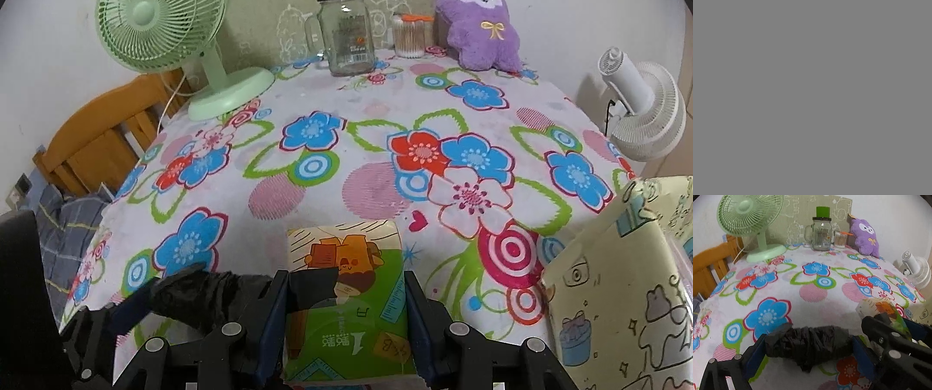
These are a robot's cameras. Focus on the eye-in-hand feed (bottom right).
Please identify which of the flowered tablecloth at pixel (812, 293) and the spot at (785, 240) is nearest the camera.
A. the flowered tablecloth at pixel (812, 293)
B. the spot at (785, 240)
A
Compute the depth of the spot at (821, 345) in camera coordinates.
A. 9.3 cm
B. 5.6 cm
A
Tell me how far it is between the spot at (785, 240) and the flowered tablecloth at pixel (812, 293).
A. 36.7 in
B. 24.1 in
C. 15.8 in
C
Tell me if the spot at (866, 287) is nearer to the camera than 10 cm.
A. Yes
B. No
B
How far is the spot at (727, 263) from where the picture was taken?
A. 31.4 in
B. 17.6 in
B
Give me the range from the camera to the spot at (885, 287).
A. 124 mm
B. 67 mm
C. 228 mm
C
